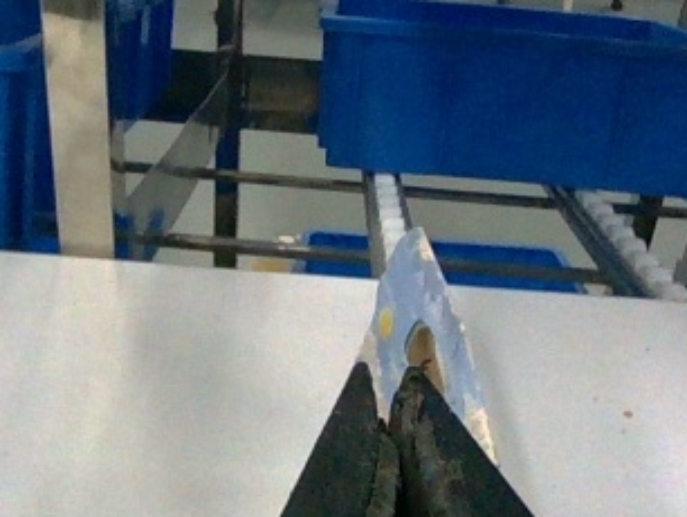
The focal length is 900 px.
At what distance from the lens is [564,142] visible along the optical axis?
100.9 centimetres

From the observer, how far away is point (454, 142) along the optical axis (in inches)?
39.70

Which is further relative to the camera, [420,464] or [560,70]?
[560,70]

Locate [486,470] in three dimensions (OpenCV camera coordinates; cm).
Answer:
(1.3, 1.9, 8.4)

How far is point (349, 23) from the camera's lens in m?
0.947

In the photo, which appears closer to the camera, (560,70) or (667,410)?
(667,410)

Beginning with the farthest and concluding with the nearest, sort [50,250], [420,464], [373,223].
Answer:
[373,223] → [50,250] → [420,464]

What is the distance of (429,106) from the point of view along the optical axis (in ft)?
3.249

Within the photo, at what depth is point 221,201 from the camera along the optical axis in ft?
4.495

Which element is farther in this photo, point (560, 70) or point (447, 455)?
point (560, 70)

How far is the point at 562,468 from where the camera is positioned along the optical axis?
479mm

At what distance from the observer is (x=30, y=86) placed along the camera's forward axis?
639 mm

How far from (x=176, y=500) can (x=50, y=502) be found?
5.9cm

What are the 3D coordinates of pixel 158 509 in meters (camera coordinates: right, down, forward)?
(-0.087, 0.118, 0.434)

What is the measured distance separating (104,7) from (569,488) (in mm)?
365

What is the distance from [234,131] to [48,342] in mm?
795

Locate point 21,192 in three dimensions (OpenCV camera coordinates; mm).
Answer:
(-241, -50, 667)

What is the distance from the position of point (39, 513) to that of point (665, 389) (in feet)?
1.141

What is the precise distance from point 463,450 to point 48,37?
0.495 metres

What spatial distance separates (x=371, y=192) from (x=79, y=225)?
0.459 metres

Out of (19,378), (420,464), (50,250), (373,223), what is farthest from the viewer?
(373,223)

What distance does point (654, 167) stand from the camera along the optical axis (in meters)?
1.023

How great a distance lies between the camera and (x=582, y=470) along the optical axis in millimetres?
479
